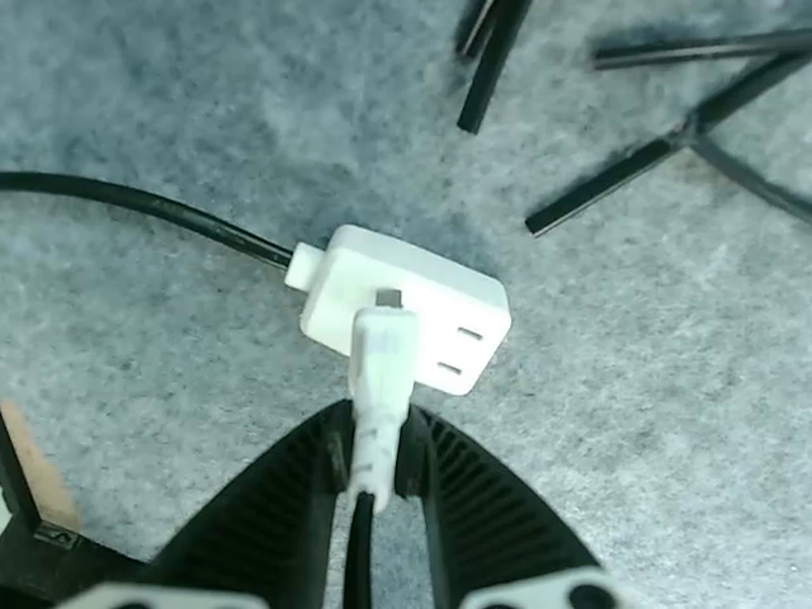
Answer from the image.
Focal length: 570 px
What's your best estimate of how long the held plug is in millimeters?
Around 36 mm.

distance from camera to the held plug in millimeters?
Around 114 mm.

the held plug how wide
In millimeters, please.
Around 11 mm.

